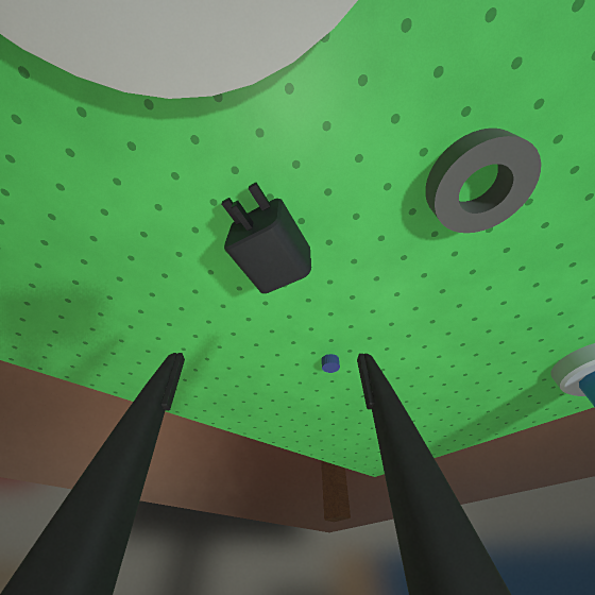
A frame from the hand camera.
### How far forward until the jaws are level with the charger? (in inches) Format: JSON
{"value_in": 3.3}

### What forward advance puts the fingertips level with the cap? (in inches) Format: JSON
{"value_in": 4.2}

### my fingertips and the roll of tape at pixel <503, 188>: how far apart? (in inches) Format: JSON
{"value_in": 7.4}

### How much lateral travel brings the tool tip in line with the charger? (in inches) Format: JSON Positive means left.
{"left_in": 0.2}

### how far in front of the tool tip is pixel <350, 33>, along the approach
(in inches) Format: JSON
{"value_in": 5.0}

### How far ahead, along the approach direction, is pixel <283, 91> from the gripper fingers? (in inches) Format: JSON
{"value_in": 5.0}

